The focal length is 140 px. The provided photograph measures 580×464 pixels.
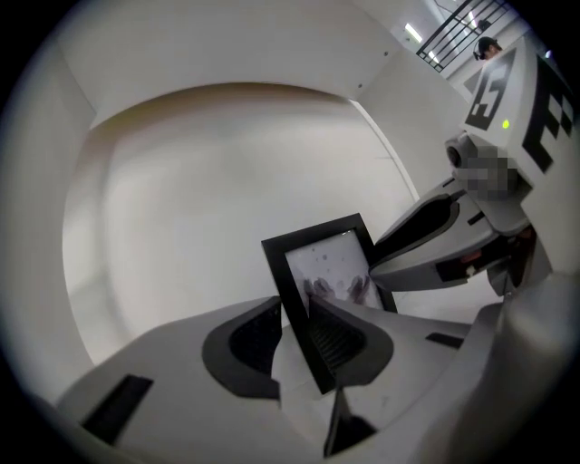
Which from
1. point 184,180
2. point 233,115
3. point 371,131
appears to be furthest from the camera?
point 371,131

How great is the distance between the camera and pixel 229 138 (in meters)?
0.209

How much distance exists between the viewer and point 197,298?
14.8cm

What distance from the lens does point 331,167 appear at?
249 mm

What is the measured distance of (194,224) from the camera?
16.8 centimetres

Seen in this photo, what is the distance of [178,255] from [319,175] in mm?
259

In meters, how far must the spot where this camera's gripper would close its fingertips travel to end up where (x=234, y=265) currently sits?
0.104

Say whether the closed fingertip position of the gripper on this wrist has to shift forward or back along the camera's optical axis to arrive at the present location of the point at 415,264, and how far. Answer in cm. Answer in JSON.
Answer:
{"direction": "back", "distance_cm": 4.0}

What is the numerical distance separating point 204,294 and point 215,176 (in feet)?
0.566

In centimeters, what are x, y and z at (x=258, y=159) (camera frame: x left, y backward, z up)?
(5.6, -21.4, 12.0)

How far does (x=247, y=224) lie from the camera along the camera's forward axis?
187 mm

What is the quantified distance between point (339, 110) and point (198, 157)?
39.6 cm

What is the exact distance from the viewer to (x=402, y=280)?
80mm

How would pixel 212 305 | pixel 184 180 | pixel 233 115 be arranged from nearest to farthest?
pixel 212 305, pixel 184 180, pixel 233 115

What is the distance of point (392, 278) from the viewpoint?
0.088 meters

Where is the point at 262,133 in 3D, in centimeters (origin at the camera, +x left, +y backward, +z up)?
(5.7, -22.8, 18.7)

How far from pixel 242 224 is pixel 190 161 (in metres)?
0.145

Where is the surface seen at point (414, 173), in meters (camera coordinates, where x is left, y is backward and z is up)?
(-0.335, -0.283, 0.156)

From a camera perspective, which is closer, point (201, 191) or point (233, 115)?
point (201, 191)

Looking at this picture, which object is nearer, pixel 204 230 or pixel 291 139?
pixel 204 230

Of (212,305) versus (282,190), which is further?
(282,190)

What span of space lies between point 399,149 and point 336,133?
0.197m

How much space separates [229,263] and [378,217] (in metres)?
0.281

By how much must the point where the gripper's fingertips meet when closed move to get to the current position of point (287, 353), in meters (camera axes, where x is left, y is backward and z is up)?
(0.014, -0.046, -0.122)

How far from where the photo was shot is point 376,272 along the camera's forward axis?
0.340 ft

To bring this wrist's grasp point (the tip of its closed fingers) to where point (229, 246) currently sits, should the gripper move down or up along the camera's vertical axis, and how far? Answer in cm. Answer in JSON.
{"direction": "up", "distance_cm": 3.1}

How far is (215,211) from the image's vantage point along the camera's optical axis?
0.179 meters
